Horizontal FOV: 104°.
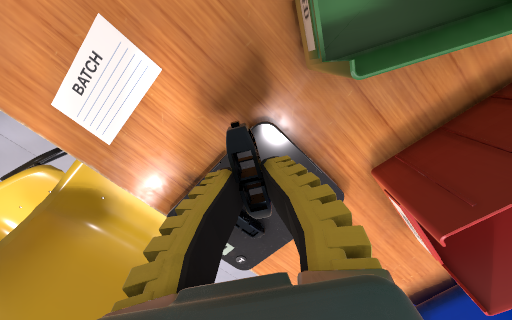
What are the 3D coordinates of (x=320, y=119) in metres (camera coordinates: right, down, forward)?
(0.081, -0.051, 0.252)

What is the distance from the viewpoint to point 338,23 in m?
0.206

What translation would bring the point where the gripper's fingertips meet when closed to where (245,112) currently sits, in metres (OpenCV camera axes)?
(-0.011, -0.075, 0.108)

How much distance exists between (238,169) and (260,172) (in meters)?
0.018

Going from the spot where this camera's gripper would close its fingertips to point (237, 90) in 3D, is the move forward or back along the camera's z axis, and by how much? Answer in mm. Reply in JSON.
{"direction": "forward", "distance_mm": 98}

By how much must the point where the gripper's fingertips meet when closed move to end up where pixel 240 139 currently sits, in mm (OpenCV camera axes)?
(-7, -28, -18)

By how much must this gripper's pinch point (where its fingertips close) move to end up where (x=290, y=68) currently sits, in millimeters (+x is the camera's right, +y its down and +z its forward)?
(41, -120, 88)

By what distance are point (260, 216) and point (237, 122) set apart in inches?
2.77

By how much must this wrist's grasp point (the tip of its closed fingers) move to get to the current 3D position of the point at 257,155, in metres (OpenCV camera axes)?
(0.003, -0.019, -0.010)

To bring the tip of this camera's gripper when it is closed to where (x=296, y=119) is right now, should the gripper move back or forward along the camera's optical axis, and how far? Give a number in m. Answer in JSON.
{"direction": "forward", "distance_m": 0.112}

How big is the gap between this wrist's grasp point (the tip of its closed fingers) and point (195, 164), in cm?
16.1

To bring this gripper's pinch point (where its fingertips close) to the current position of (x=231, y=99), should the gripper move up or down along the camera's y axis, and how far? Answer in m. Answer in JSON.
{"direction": "up", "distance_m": 0.089}

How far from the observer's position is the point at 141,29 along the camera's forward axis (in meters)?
0.211

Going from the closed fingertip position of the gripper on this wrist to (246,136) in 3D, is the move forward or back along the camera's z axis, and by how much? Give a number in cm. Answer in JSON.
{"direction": "back", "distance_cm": 1.9}

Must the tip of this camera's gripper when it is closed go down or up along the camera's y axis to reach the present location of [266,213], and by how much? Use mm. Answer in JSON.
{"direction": "down", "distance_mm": 22}

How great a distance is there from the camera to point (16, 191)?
2.186 feet

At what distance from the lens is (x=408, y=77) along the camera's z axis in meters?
0.231

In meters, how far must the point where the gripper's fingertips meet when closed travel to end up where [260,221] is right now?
0.176

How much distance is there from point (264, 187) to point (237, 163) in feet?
0.078

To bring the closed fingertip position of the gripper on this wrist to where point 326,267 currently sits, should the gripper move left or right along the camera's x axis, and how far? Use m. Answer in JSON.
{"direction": "right", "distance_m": 0.023}
